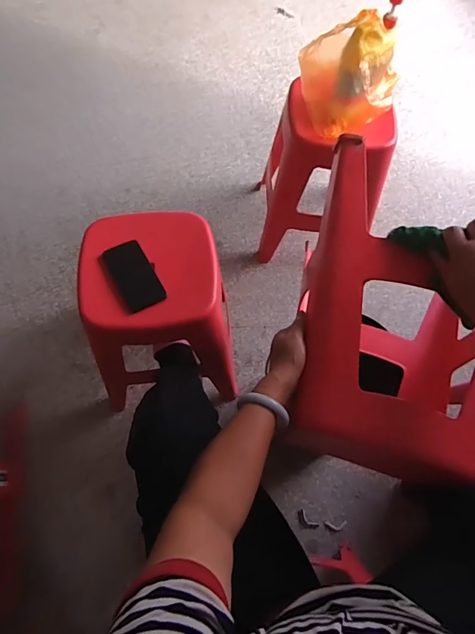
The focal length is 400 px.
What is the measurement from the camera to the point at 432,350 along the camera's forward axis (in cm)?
84.6

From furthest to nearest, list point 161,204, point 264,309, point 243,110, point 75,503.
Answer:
point 243,110, point 161,204, point 264,309, point 75,503

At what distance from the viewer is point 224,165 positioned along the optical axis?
5.077 feet

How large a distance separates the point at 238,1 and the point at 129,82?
0.782 metres

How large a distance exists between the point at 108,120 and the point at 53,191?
432mm

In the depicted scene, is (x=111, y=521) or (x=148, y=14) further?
(x=148, y=14)

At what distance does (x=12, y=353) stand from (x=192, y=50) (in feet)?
5.076

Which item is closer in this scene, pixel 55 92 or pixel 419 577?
pixel 419 577

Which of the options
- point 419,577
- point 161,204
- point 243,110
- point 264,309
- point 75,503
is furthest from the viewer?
point 243,110

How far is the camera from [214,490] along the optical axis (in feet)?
1.466

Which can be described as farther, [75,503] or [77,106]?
[77,106]

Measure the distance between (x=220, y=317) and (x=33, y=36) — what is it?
1.951 metres

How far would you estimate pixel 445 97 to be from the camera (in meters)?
1.852

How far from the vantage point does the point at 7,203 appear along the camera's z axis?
4.732ft

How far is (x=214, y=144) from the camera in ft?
5.223

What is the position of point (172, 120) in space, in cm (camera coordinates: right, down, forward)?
(-27.1, -81.9, 165.3)

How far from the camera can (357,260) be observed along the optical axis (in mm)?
585

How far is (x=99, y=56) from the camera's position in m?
1.835

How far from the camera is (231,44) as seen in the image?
6.093 ft

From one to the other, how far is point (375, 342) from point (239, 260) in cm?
63.0

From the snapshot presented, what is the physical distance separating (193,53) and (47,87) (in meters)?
0.685

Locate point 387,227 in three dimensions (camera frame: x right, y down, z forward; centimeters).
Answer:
(55.8, -33.3, 147.6)

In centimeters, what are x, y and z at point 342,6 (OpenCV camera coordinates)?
(52.5, -155.6, 198.9)
